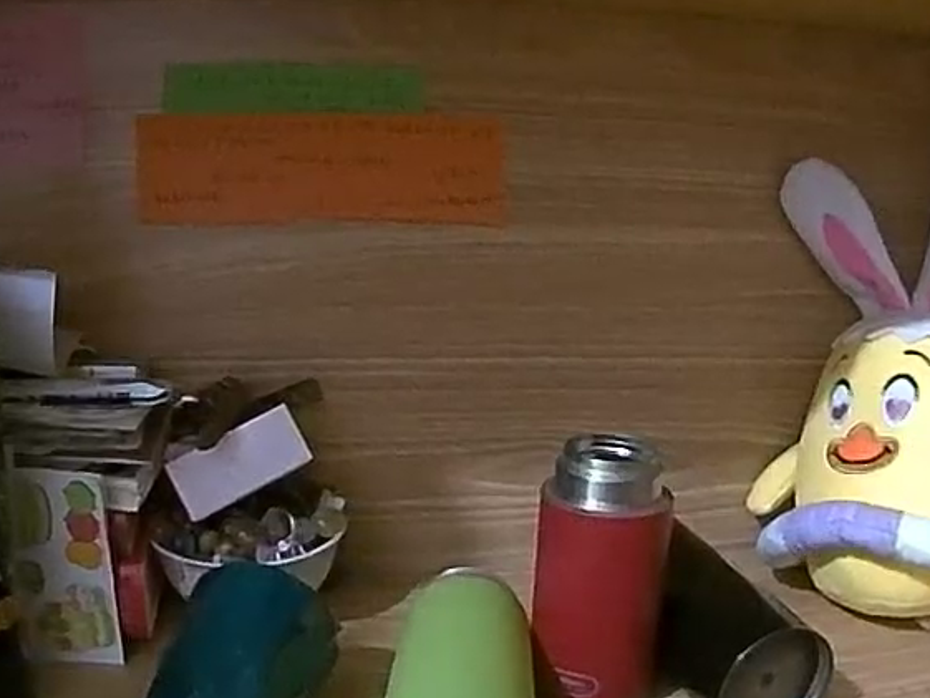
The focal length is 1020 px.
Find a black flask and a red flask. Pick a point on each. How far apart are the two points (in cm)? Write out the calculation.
Black flask: at (740, 627), depth ~ 43.9 cm
Red flask: at (599, 577), depth ~ 44.5 cm
Gap across the image ~ 6.9 cm
Depth gap = 44.5 - 43.9 = 0.6 cm
Straight-line distance = sqrt(gap across the image**2 + depth gap**2) = sqrt(6.9**2 + 0.6**2) = 6.9 cm
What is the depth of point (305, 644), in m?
0.437
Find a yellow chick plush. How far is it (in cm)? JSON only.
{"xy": [922, 453], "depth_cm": 50.7}
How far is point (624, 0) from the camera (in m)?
0.504
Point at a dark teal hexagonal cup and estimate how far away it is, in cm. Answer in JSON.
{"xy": [242, 677], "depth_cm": 40.0}
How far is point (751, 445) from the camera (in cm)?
65.1
